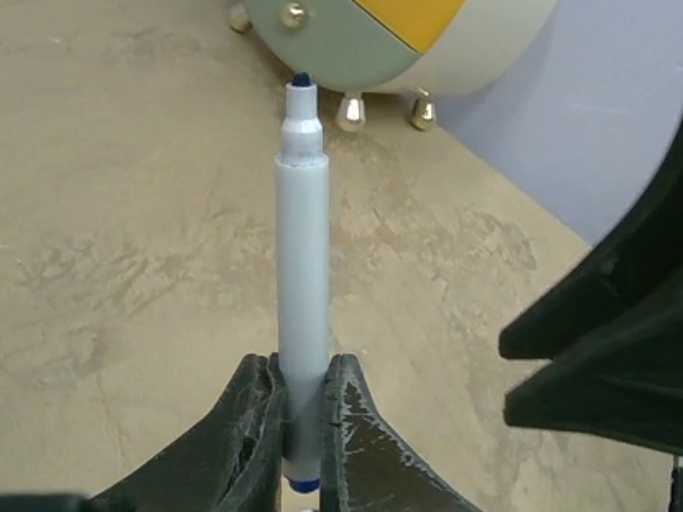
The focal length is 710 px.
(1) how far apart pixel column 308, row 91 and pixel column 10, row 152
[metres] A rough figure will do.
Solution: 0.37 m.
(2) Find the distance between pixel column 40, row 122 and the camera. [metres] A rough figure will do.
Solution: 0.45 m.
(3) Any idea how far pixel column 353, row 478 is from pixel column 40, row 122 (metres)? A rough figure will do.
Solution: 0.43 m.
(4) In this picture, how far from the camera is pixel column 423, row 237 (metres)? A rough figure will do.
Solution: 0.58 m.
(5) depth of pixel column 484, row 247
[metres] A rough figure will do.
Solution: 0.61 m.
